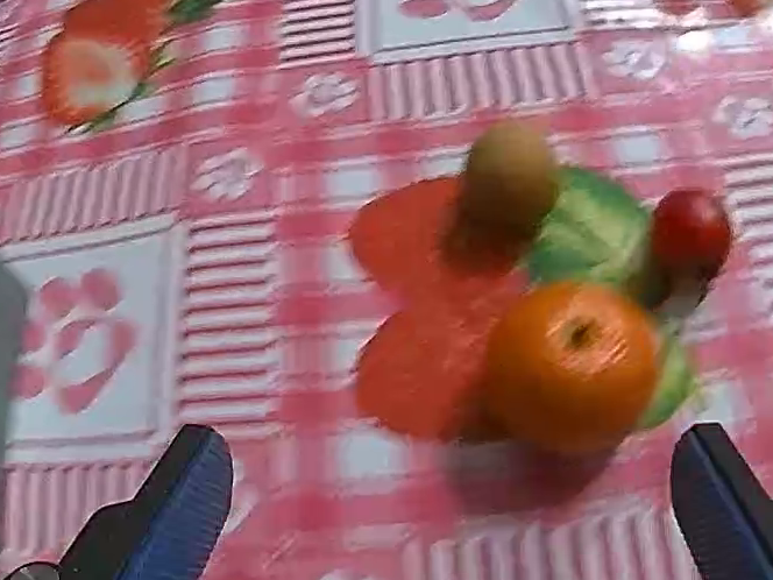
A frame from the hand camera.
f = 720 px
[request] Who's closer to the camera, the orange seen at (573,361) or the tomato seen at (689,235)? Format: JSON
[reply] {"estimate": "orange"}
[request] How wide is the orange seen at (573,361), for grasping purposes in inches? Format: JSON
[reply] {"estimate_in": 1.4}
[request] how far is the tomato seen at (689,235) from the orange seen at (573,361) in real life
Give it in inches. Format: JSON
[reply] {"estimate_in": 2.0}
